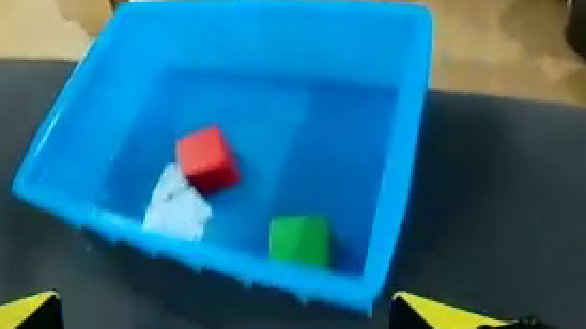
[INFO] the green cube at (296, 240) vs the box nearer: the green cube
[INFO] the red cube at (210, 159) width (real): 3.4 centimetres
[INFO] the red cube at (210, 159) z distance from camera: 27.2 centimetres
